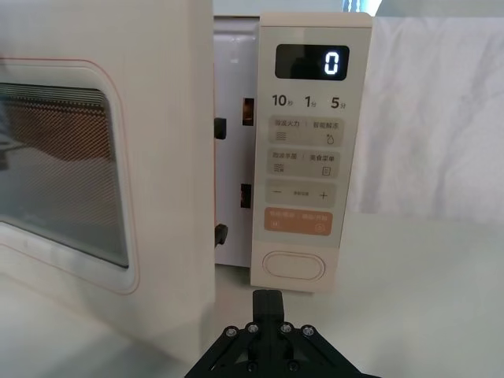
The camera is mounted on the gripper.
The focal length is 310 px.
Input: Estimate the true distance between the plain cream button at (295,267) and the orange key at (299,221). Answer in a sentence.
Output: From the plain cream button at (295,267) to the orange key at (299,221) it is 48 millimetres.
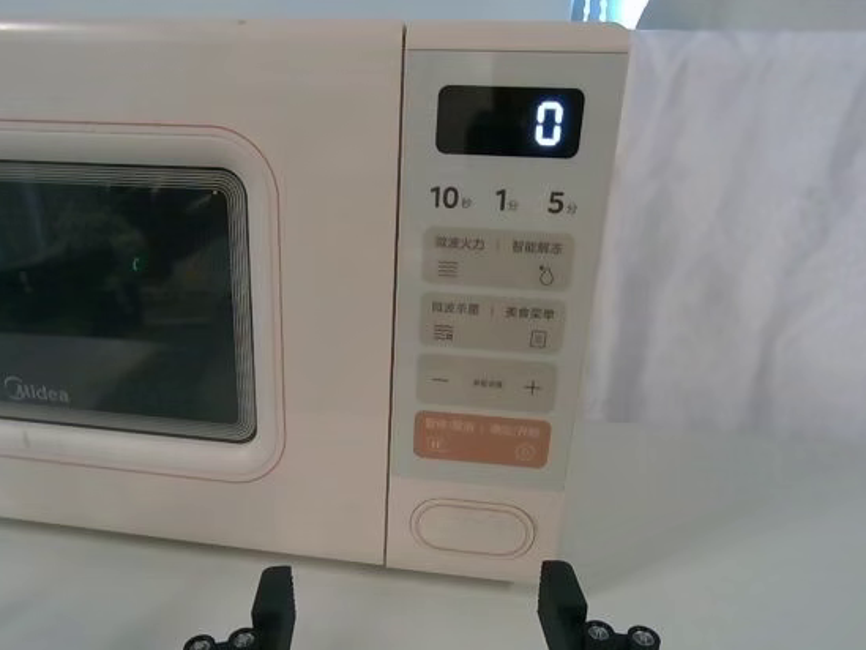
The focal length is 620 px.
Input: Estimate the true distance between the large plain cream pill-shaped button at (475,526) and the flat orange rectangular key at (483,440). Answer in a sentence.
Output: From the large plain cream pill-shaped button at (475,526) to the flat orange rectangular key at (483,440) it is 44 millimetres.
